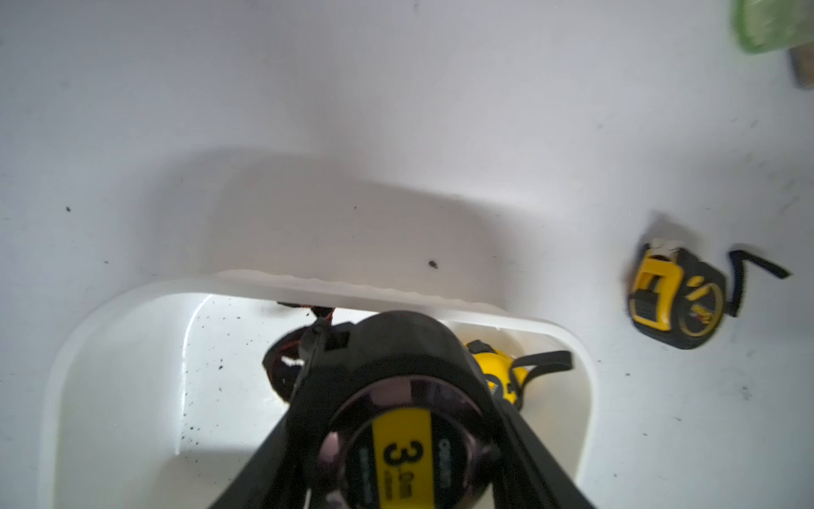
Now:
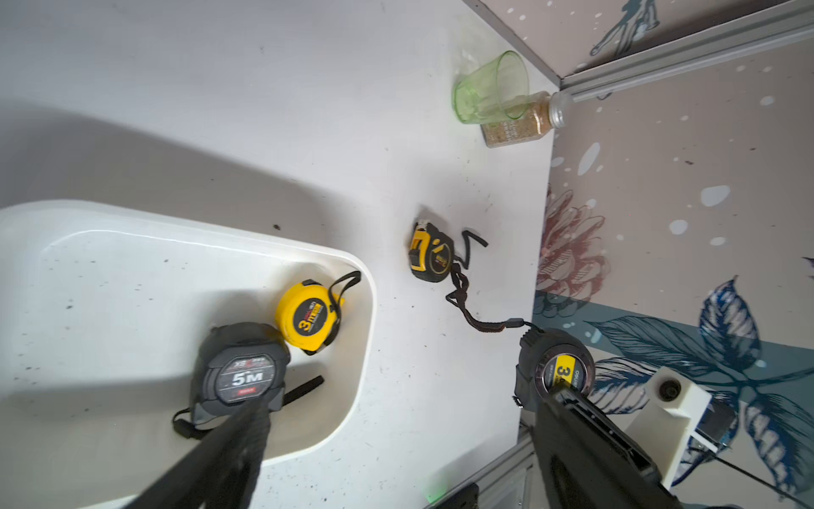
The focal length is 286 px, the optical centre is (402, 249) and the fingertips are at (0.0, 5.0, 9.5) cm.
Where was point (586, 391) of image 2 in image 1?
out of view
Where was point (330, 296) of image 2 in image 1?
[510, 373]
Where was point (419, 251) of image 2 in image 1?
[658, 296]
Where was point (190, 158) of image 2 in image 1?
[331, 184]
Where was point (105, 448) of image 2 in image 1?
out of view
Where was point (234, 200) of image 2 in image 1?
[382, 234]
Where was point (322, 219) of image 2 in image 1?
[495, 249]
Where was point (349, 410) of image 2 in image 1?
out of view
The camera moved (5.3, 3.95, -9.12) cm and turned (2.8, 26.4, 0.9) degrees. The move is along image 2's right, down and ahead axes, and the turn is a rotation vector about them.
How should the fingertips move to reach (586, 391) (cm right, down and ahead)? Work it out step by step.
Same point in image 1: out of view, so can't triangulate
Depth by eye ~ 24.7 cm
Right of the camera ~ 15.9 cm
Down from the camera ~ 11.5 cm
From the fingertips = (right, down, depth) - fingertips = (15.9, 11.5, 24.7) - (0.0, 5.0, 9.5) = (15.9, 6.5, 15.2) cm
Would closing now pinch that exact spot? no
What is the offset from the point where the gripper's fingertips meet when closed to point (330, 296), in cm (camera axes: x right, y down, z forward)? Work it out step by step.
Same point in image 1: (510, 373)
Lens distortion: small
Corrected for the turn = (510, 373) rotated by (-2.8, -26.4, -0.9) degrees = (376, 381)
Shift in y = 381 - 296 = 85 px
Pixels from centre = 381 - 249 = 132 px
Depth = (focal length * move down - pixels from centre * move ahead) / shift = (286 * 3.95 - 132 * (-9.12)) / 85 = (1129.7 - (-1203.84)) / 85 = 2333.54 / 85 = 27.5 cm
Right of the camera ~ -7.0 cm
Down from the camera ~ 4.2 cm
From the fingertips = (right, down, depth) - fingertips = (-7.0, 4.2, 27.5) - (0.0, 5.0, 9.5) = (-7.0, -0.8, 18.0) cm
Would closing now pinch that exact spot? no
